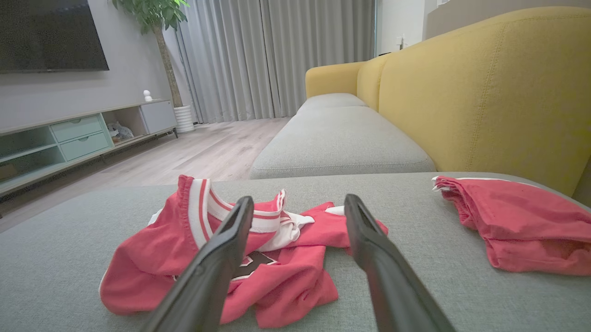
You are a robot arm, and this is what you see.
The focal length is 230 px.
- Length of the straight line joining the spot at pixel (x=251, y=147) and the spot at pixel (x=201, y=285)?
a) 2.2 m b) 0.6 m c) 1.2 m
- a
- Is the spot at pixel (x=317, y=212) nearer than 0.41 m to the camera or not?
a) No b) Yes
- b
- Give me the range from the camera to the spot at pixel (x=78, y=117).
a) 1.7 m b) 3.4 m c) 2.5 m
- a
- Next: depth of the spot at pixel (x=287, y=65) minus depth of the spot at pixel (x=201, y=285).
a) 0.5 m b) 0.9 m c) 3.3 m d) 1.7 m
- c
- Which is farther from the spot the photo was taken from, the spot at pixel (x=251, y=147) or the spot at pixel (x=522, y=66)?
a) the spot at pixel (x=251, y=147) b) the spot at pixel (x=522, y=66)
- a
